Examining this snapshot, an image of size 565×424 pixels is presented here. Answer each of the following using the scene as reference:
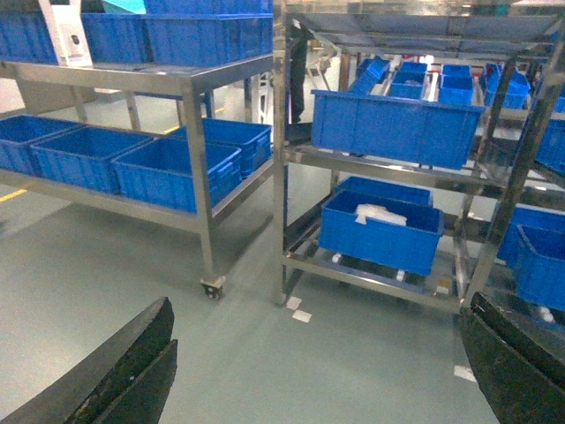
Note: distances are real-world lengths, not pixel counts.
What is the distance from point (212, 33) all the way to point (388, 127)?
2.366 ft

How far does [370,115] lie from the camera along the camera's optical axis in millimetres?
1041

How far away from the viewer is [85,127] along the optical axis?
5.921 ft

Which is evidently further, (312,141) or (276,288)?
(276,288)

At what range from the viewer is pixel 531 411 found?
0.260ft

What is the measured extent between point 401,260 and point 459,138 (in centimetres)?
48.2

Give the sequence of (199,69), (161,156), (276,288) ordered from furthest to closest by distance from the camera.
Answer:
(161,156) > (276,288) > (199,69)

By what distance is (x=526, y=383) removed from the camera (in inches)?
3.14

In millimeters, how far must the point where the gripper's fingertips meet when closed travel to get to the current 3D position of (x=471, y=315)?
43

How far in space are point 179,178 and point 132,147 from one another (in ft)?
1.40

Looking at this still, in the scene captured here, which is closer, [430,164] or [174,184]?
[430,164]

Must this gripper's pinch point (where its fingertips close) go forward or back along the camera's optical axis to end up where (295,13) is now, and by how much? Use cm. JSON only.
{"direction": "forward", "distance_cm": 84.4}

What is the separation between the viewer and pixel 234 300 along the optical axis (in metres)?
1.51

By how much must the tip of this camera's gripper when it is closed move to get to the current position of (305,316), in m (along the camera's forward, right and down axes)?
(1.341, 0.045, 0.361)

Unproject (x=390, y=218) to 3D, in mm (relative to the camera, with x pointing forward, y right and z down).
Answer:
(1256, 347, -10)

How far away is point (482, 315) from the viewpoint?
9.5 centimetres

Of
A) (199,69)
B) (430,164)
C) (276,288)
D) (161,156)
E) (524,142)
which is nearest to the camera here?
(524,142)

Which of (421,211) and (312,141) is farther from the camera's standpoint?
(421,211)

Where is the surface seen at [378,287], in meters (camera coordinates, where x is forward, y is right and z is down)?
(1.246, 0.301, 0.230)

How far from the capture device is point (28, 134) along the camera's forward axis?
1.95 metres

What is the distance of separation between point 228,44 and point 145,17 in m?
0.33

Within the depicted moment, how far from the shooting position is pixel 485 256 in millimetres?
1030

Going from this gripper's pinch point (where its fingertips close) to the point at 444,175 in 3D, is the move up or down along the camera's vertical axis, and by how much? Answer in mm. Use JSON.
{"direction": "up", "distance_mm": 150}

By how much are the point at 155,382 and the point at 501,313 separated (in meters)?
0.09

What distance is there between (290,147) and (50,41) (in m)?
1.03

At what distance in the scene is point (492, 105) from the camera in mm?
1462

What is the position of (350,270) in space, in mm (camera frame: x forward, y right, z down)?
(1276, 211, 176)
